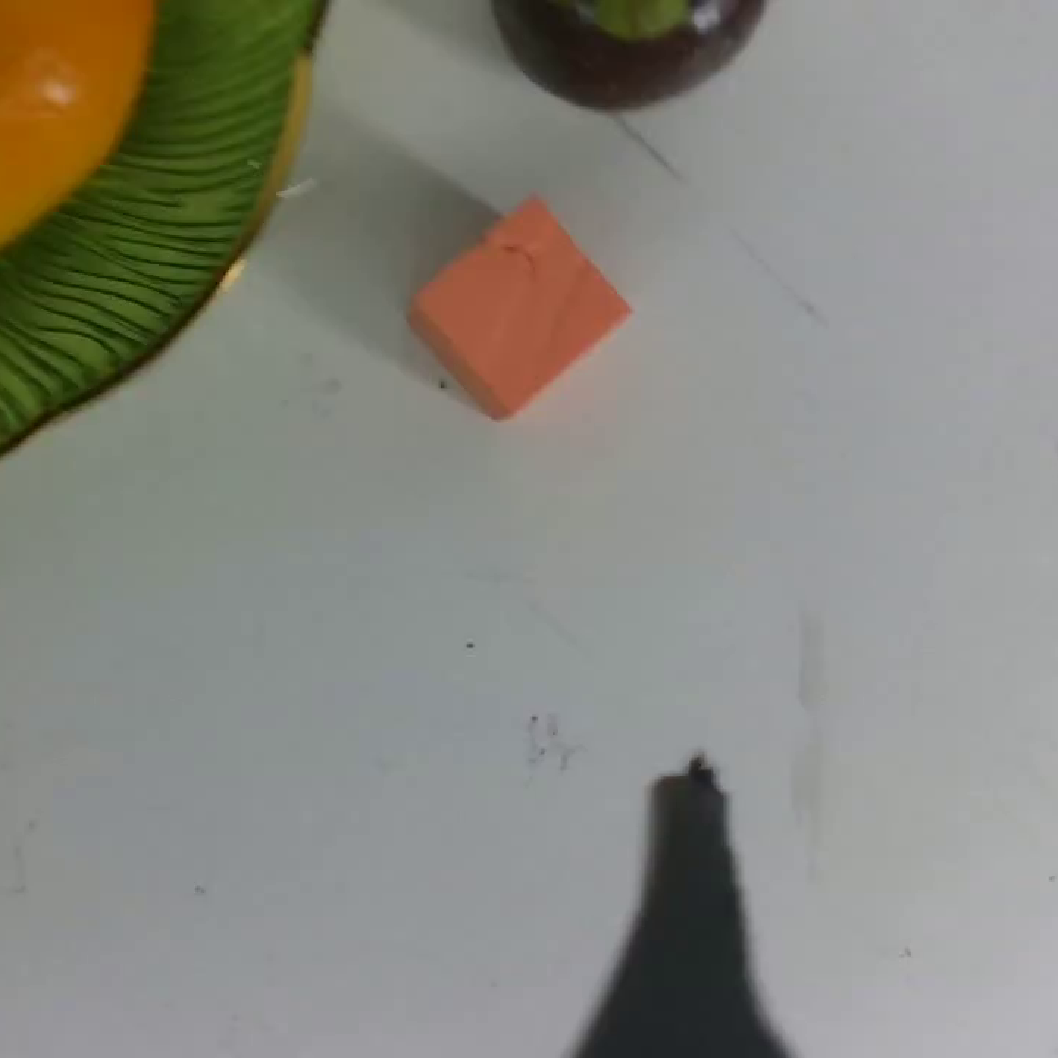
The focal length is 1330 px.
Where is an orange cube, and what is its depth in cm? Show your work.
Pixel: (517, 307)
Edge pixels: (465, 251), (566, 370)
Apparent size = √((566 - 465)² + (370 - 251)²) = 156 px
Physical size ≈ 3.4 cm
Depth = focal length × physical size / apparent size = 1330 × 3.4 / 156 = 29.0 cm
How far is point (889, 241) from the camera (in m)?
0.331
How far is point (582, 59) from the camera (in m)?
0.292
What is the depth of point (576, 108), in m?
0.327
